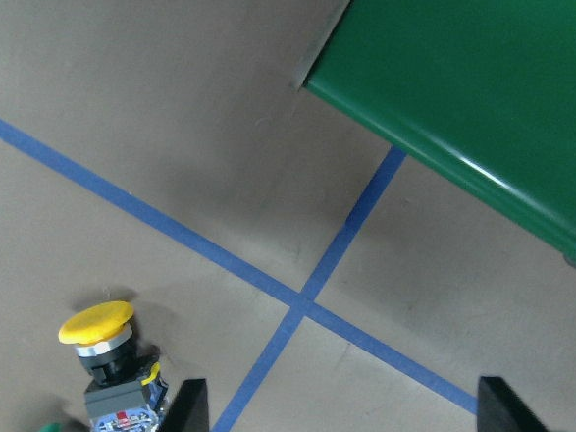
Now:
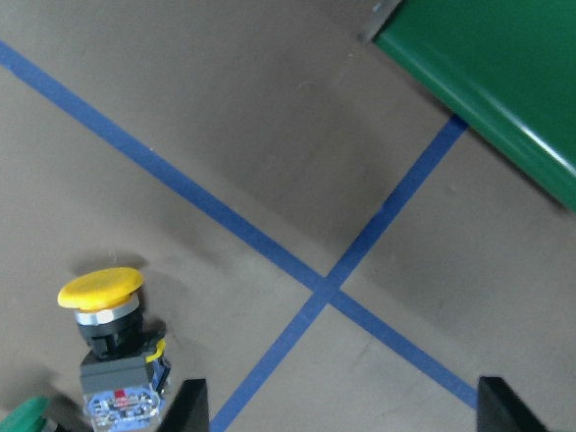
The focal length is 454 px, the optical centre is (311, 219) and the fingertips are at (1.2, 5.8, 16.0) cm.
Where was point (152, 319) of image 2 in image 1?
[147, 345]
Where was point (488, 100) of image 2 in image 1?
[414, 129]
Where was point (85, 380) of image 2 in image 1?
[90, 406]
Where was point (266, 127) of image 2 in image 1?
[230, 162]
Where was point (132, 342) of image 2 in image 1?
[129, 368]
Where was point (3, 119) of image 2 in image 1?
out of view
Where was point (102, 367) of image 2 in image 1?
[104, 393]
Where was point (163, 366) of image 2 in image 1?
[160, 386]
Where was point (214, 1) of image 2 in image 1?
[172, 56]
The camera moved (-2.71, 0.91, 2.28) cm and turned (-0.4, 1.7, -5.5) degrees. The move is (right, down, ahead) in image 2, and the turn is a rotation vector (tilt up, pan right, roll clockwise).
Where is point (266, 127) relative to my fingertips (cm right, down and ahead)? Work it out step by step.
In image 1: (230, 162)
Lens distortion: small
Without the rotation = (230, 162) rotated by (0.4, -1.7, 5.5) degrees = (222, 150)
Disparity in x = 222 - 266 = -44 px
Pixels from centre = 222 - 311 = -89 px
Depth = (focal length * move right - pixels from centre * move ahead) / disparity = (454 * (-2.71) - (-89) * 2.28) / (-44) = (-1230.34 - (-202.92)) / (-44) = -1027.42 / (-44) = 23.4 cm
Right of the camera = (x - centre x) * depth / focal length = (266 - 311) * 23.4 / 454 = -2.3 cm
Down from the camera = (y - centre y) * depth / focal length = (127 - 219) * 23.4 / 454 = -4.7 cm
Offset = (right, down, depth) - fingertips = (-2.3, -4.7, 23.4) - (1.2, 5.8, 16.0) = (-3.5, -10.5, 7.4) cm
Between the fingers? no
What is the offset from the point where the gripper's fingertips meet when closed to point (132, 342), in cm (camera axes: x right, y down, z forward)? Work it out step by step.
In image 1: (129, 368)
Lens distortion: small
Without the rotation = (129, 368) rotated by (0.4, -1.7, 5.5) degrees = (100, 347)
Disparity in x = 100 - 132 = -32 px
Pixels from centre = 100 - 311 = -211 px
Depth = (focal length * move right - pixels from centre * move ahead) / disparity = (454 * (-2.71) - (-211) * 2.28) / (-32) = (-1230.34 - (-481.08)) / (-32) = -749.26 / (-32) = 23.4 cm
Right of the camera = (x - centre x) * depth / focal length = (132 - 311) * 23.4 / 454 = -9.2 cm
Down from the camera = (y - centre y) * depth / focal length = (342 - 219) * 23.4 / 454 = 6.3 cm
Offset = (right, down, depth) - fingertips = (-9.2, 6.3, 23.4) - (1.2, 5.8, 16.0) = (-10.4, 0.5, 7.4) cm
Between the fingers? no
